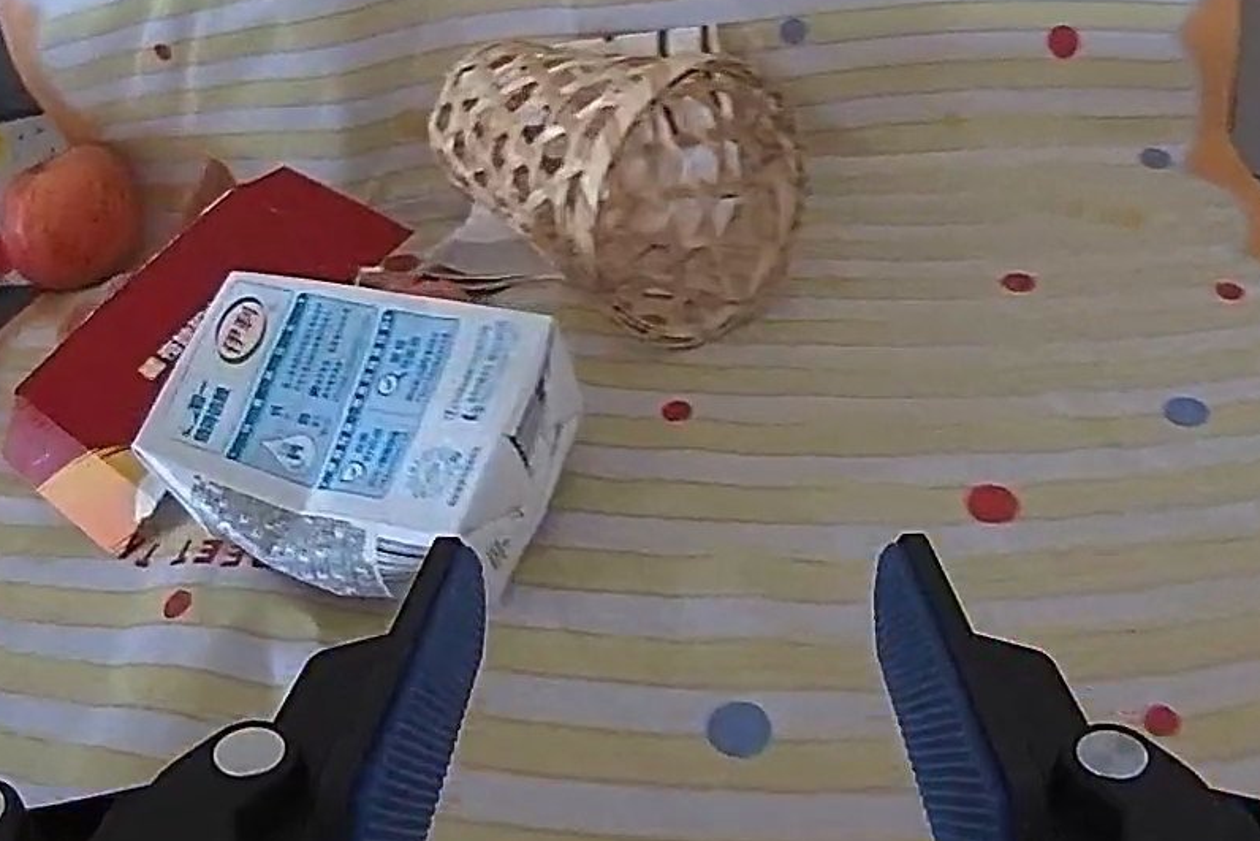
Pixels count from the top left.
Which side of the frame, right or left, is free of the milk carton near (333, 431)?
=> right
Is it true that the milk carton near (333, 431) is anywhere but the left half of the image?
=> no
